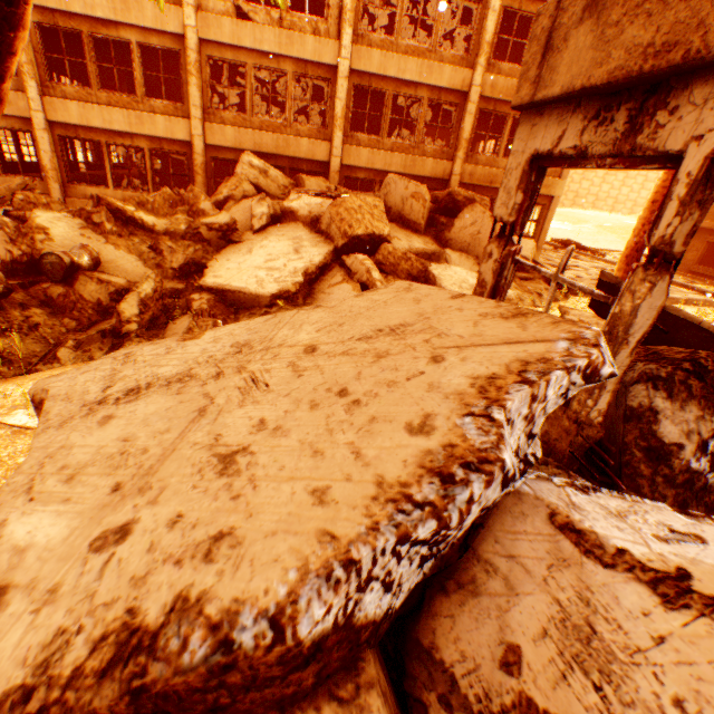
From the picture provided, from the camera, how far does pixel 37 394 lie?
2.32m

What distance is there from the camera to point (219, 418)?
171cm

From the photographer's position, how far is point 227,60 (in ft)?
40.0

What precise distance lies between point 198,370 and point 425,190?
34.7ft

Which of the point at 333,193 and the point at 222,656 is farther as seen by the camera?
the point at 333,193

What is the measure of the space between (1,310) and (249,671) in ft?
23.3

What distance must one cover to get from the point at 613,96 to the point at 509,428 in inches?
92.4

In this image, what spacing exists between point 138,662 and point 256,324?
1980mm

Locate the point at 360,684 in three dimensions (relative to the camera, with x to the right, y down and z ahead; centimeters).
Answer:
(1, 98, 107)

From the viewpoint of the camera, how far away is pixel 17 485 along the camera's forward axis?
1.56 m

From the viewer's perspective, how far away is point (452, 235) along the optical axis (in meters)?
11.0

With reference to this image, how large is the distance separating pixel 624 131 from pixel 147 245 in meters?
9.17

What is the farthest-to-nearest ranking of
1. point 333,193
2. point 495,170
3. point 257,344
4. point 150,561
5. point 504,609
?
point 495,170, point 333,193, point 257,344, point 504,609, point 150,561

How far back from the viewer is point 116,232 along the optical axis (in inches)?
319

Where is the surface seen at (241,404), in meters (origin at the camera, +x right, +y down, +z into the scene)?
(-0.57, 0.24, 1.78)

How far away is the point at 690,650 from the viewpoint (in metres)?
1.17

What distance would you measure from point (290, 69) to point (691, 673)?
16219 millimetres

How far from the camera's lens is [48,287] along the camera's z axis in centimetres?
642

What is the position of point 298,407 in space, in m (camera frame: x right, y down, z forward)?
(-0.27, 0.24, 1.67)

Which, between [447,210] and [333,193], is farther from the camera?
[447,210]

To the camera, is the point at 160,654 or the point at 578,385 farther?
the point at 578,385

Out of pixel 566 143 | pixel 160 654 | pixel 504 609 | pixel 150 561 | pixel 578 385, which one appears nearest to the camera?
pixel 160 654

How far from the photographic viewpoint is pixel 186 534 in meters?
1.20
